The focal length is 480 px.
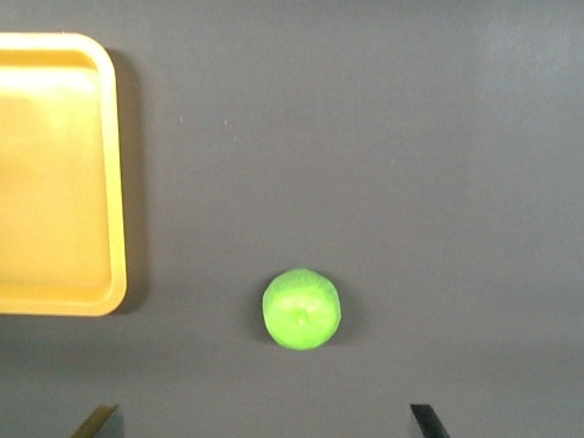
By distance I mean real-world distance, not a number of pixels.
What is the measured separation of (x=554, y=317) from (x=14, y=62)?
589 millimetres

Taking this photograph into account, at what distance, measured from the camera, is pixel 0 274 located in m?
0.495

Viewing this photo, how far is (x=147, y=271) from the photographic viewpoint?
0.494 m

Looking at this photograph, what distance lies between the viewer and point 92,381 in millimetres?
512

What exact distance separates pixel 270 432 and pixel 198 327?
0.143 meters

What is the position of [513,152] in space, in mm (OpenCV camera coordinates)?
(214, -64, 471)

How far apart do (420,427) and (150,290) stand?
412 mm

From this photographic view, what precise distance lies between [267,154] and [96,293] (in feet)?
0.729

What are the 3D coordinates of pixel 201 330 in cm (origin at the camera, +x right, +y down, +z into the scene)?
(-9.6, 11.8, 50.2)

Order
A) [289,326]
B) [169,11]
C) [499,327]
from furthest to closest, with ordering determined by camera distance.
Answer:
[499,327] → [169,11] → [289,326]

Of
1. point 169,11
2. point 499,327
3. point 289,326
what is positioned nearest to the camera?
point 289,326

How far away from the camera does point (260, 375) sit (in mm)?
507

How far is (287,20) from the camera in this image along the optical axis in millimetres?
460

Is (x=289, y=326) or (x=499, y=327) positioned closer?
(x=289, y=326)

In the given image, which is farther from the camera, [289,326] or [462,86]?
[462,86]

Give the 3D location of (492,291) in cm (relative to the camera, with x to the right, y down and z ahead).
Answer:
(20.5, 7.5, 49.0)

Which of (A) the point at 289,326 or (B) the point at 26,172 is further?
(B) the point at 26,172

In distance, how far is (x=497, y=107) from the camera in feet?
1.529

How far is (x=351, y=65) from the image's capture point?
46.4cm

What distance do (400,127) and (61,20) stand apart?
13.28 inches

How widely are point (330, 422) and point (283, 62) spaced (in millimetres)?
376

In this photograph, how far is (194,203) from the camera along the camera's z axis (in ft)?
1.588

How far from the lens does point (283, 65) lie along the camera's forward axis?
46.5 cm
